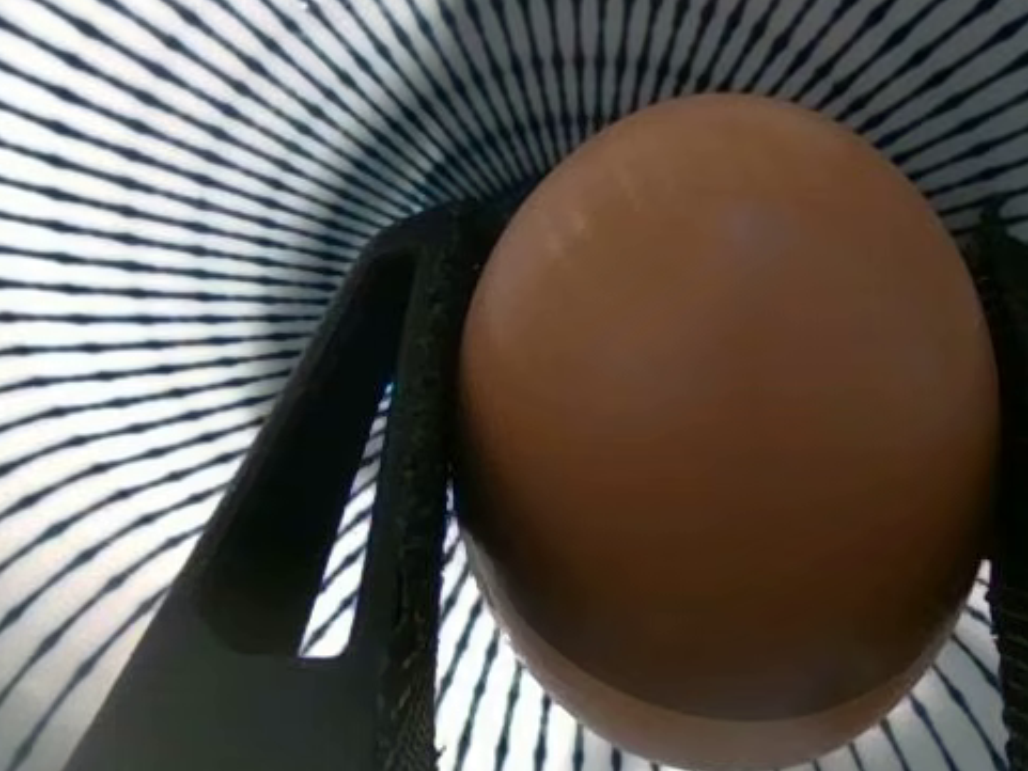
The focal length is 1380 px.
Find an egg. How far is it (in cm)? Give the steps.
Pixel: (727, 417)
Endpoints: (460, 434), (999, 434)
Apparent size = 999 - 460 = 539 px
True size ~ 4.2 cm
Distance = focal length * true size / apparent size = 1380 * 4.2 / 539 = 10.8 cm
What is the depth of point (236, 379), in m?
0.143
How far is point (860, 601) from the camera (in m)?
0.103
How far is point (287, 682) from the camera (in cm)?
8.4
